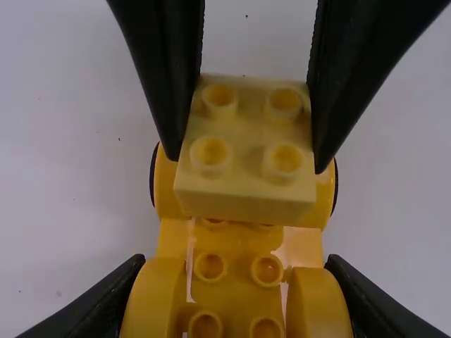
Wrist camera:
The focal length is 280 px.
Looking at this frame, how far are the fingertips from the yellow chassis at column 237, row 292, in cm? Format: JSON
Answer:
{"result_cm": 1.5}
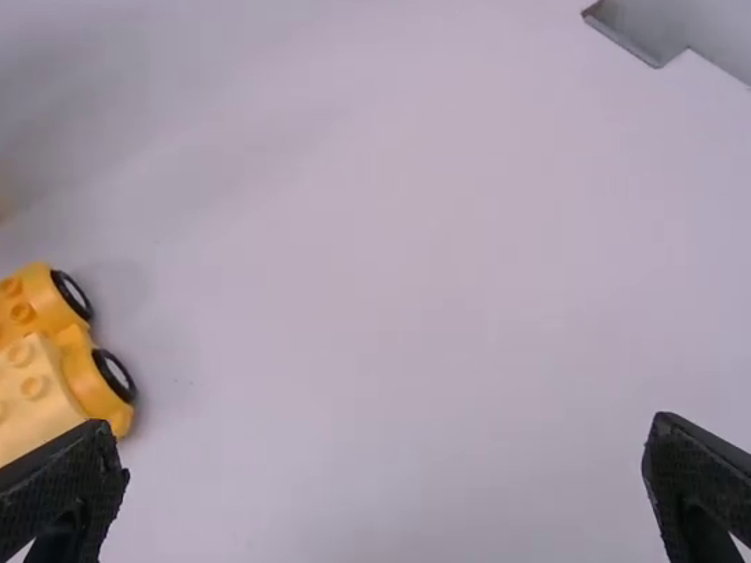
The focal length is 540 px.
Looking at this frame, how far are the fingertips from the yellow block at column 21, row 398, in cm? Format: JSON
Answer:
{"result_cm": 17.4}
